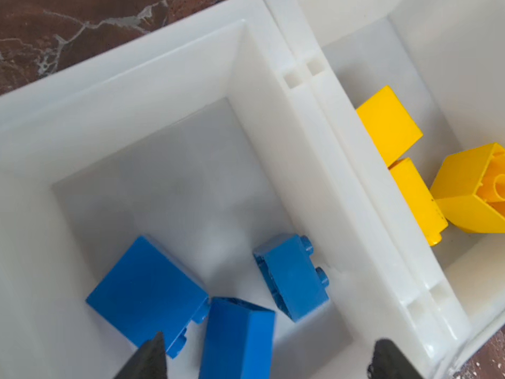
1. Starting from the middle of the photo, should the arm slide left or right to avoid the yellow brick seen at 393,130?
left
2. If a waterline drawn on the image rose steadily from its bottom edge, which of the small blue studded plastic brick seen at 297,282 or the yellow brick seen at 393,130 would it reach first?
the small blue studded plastic brick
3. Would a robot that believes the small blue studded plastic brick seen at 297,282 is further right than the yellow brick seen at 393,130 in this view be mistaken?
yes
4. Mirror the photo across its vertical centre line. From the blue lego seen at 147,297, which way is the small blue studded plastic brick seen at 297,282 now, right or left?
left
